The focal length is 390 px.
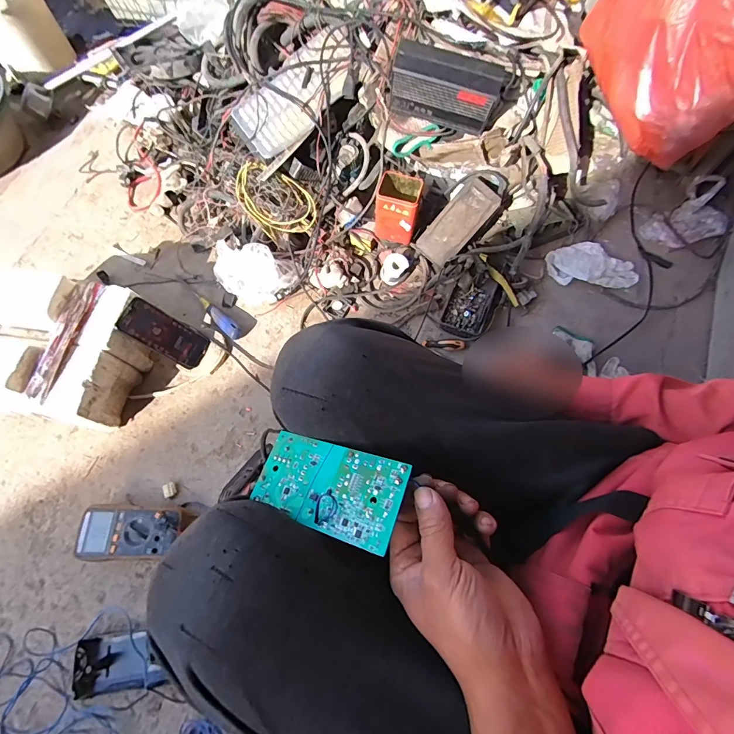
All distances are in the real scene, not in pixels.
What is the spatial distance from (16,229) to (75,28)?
871 millimetres

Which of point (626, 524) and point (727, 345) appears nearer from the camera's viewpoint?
point (626, 524)

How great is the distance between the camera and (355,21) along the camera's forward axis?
2.638 feet

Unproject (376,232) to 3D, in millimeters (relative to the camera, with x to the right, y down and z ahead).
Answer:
(22, -311, 909)

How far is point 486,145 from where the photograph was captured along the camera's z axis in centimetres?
75.9

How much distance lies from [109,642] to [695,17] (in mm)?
1290

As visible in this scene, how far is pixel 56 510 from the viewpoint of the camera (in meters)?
0.75

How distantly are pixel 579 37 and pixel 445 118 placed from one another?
0.31 m

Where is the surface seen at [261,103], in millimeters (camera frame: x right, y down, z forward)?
(-223, -558, 831)

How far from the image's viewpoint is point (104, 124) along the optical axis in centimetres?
117.5

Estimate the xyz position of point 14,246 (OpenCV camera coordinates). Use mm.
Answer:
(-915, -312, 1017)

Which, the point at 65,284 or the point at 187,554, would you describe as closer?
the point at 187,554

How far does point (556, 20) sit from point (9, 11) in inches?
57.21

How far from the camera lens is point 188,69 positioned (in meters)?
1.08

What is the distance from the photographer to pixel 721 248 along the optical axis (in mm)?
778

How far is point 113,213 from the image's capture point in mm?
1029

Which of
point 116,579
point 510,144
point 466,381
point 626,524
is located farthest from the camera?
point 510,144

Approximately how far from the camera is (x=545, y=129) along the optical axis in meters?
0.76

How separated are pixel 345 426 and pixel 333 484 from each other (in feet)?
0.15

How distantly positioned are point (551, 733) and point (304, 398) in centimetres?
26.3

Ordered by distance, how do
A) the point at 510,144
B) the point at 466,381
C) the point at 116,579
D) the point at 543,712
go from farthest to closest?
the point at 510,144 → the point at 116,579 → the point at 466,381 → the point at 543,712

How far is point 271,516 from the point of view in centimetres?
28.4

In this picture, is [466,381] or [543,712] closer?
[543,712]
